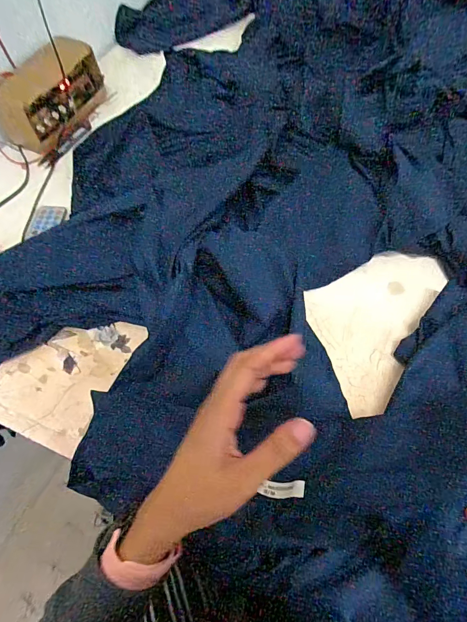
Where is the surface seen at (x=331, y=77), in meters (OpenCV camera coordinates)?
(0.152, -0.351, 0.591)

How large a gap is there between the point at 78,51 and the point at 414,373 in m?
0.693

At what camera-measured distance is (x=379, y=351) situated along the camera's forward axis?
1.412 ft

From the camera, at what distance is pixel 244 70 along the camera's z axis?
2.150ft

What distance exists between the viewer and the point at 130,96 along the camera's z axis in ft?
2.287

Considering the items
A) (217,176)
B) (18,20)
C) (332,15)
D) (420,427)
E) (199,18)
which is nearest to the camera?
(420,427)

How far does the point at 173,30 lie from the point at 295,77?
13.18 inches

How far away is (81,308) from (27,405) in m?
0.129

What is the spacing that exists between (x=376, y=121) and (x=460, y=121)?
0.395ft

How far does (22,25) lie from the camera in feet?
2.029

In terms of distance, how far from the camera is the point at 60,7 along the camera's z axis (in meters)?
0.666

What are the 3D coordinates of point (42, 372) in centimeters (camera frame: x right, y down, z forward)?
(-22.5, 7.6, 44.0)

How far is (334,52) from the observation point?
62.2 centimetres

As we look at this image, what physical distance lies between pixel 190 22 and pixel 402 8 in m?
0.407

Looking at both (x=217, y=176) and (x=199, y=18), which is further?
(x=199, y=18)

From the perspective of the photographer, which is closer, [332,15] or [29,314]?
[29,314]

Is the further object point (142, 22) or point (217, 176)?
point (142, 22)

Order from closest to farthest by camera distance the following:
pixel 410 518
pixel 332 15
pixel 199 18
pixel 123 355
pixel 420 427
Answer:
pixel 410 518, pixel 420 427, pixel 123 355, pixel 332 15, pixel 199 18

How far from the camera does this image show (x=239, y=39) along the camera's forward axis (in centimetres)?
73.1

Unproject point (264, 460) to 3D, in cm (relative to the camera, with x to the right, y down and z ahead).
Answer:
(2.1, 9.9, 22.8)

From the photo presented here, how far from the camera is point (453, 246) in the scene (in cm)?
45.6

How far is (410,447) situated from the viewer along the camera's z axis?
0.341m

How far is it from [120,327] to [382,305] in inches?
13.18
